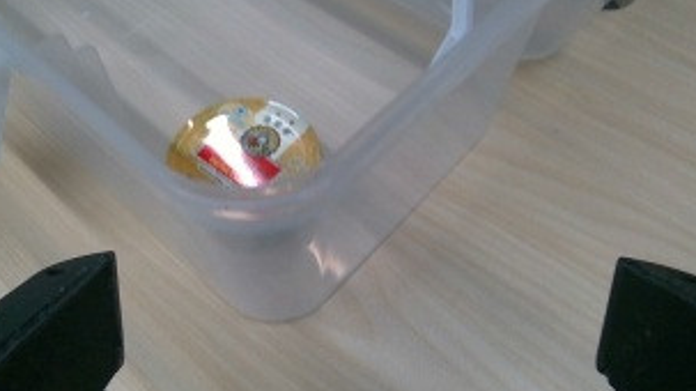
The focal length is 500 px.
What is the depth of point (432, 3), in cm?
30.2
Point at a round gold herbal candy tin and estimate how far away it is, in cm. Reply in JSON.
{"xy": [246, 143], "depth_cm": 22.5}
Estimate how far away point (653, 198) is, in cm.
24.1
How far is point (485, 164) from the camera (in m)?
0.25
